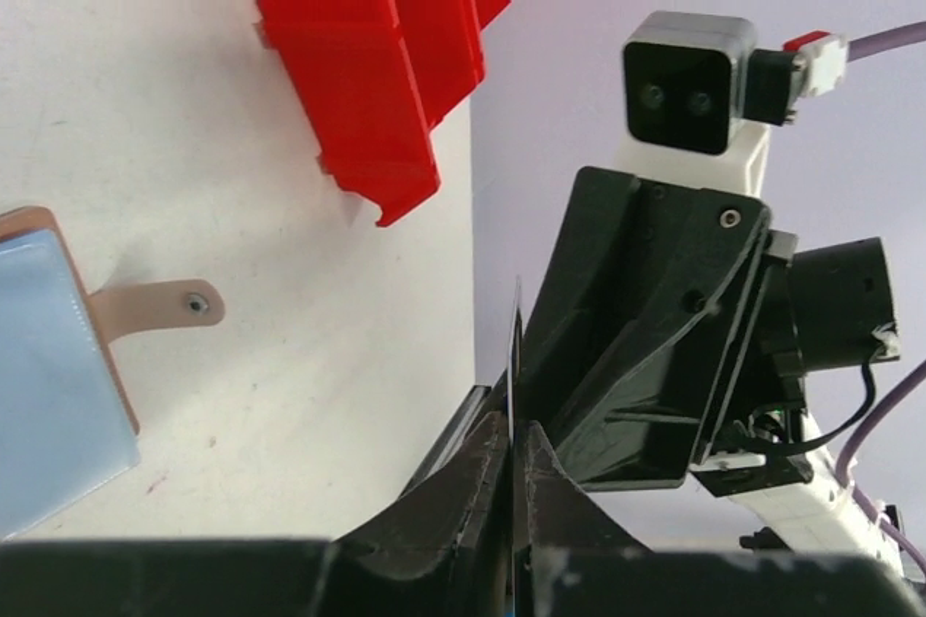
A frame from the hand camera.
1. Estimate how far the card holder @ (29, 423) sits to the left or right of the gripper tips. Use mm.
180 millimeters left.
2. Still short of the card holder after the jaws advance 20 millimeters straight ahead? True or false?
True.
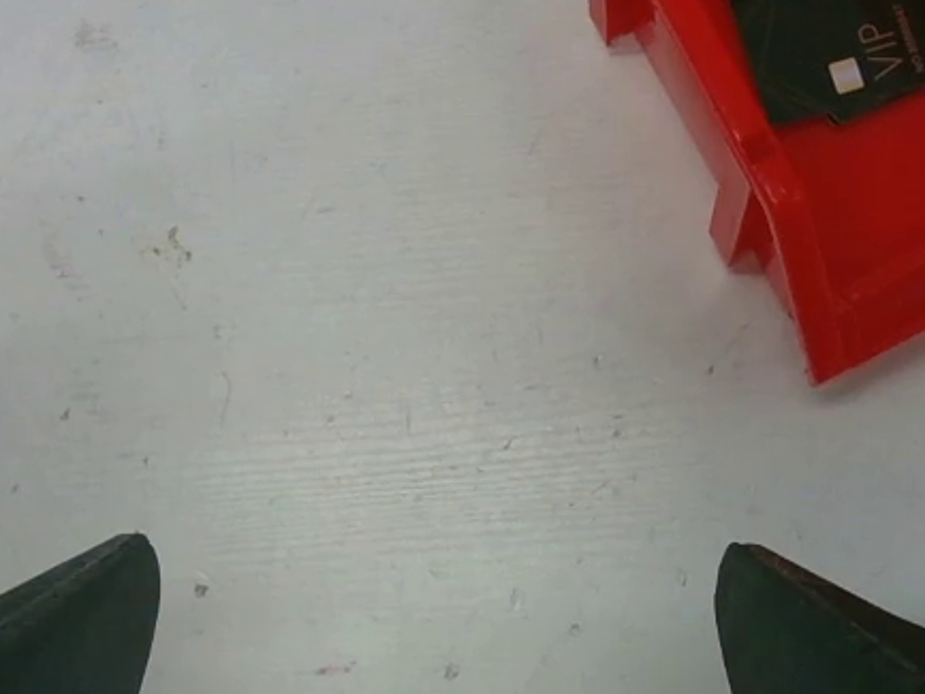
3. Estimate how far the red tray @ (896, 214) sits to the left or right of the gripper tips. Use mm.
145 millimeters right.
4. Still short of the red tray @ (896, 214) after the jaws advance 74 millimeters straight ahead? True or false?
True.
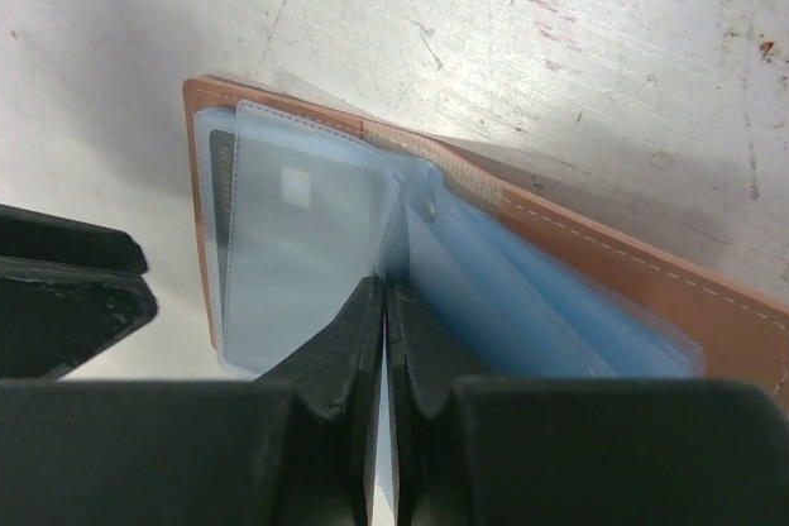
5. Estimate how far the tan-brown cover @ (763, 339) sits to the left or right of the gripper tips. Use mm.
71 millimeters right.
